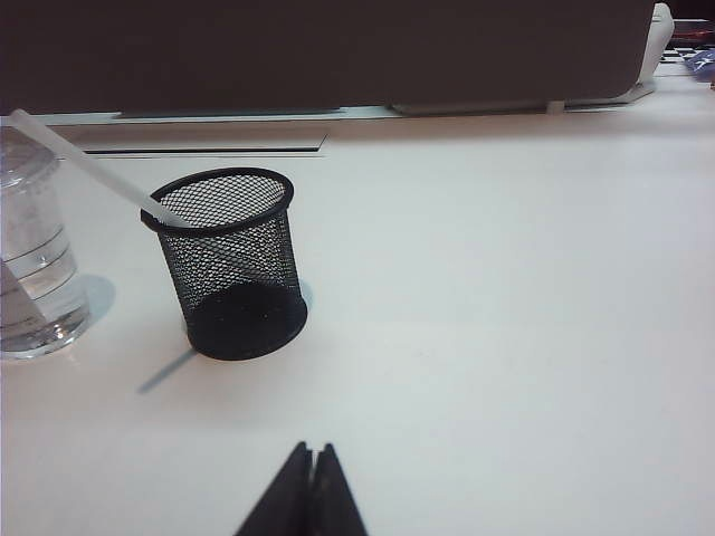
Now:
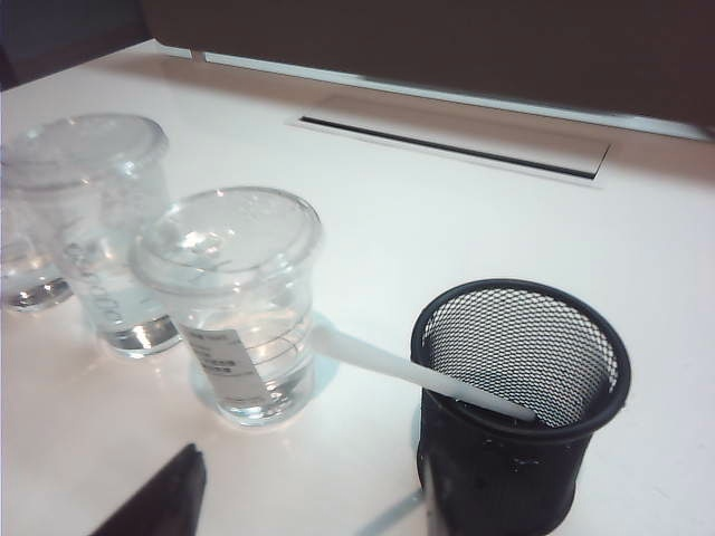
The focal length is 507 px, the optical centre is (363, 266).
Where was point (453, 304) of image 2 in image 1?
[178, 192]
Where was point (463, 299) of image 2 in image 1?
[185, 189]
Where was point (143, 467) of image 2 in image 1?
out of view
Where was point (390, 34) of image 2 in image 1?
[128, 70]
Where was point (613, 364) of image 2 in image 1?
[287, 193]
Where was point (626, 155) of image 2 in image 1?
[341, 134]
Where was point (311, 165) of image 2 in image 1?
[69, 182]
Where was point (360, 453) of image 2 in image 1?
[139, 344]
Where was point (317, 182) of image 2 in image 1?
[78, 192]
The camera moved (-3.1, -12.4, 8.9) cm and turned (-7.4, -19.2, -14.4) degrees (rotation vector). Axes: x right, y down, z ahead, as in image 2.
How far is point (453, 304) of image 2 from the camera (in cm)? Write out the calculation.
In image 1: (178, 192)
Lens distortion: small
With the camera's turn undone = (178, 192) rotated by (7.4, 19.2, 14.4) degrees = (383, 107)
Disparity in y = 107 - 304 = -197 px
Pixels from centre = 107 - 266 = -159 px
Depth = (focal length * move down - pixels from centre * move ahead) / disparity = (507 * (-12.4) - (-159) * 8.9) / (-197) = (-6286.8 - (-1415.1)) / (-197) = -4871.7 / (-197) = 24.7 cm
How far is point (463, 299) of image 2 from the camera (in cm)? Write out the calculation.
In image 1: (185, 189)
Lens distortion: small
With the camera's turn undone = (185, 189) rotated by (7.4, 19.2, 14.4) degrees = (390, 106)
Disparity in y = 106 - 299 = -193 px
Pixels from centre = 106 - 266 = -160 px
Depth = (focal length * move down - pixels from centre * move ahead) / disparity = (507 * (-12.4) - (-160) * 8.9) / (-193) = (-6286.8 - (-1424)) / (-193) = -4862.8 / (-193) = 25.2 cm
